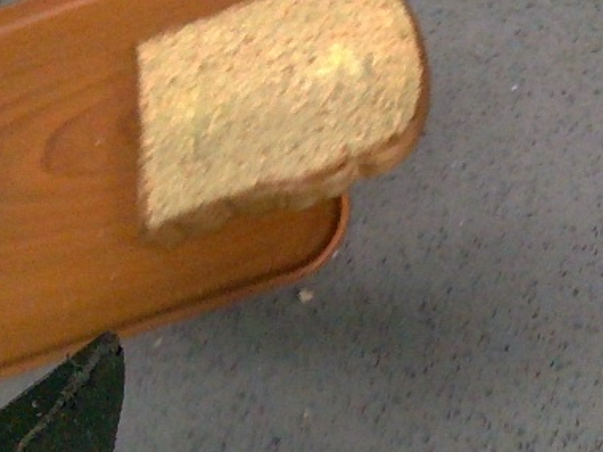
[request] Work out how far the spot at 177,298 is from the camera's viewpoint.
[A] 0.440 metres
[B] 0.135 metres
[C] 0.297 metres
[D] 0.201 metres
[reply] C
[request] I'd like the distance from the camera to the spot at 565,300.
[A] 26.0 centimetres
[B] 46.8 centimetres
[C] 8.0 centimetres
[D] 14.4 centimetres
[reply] A
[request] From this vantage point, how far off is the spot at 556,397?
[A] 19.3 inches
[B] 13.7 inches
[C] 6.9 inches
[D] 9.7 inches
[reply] D
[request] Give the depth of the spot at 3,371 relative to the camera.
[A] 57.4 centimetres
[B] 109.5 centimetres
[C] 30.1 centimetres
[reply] C
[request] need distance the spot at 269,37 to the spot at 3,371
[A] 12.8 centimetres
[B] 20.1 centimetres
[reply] B
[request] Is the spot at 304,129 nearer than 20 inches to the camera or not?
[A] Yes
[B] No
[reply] A
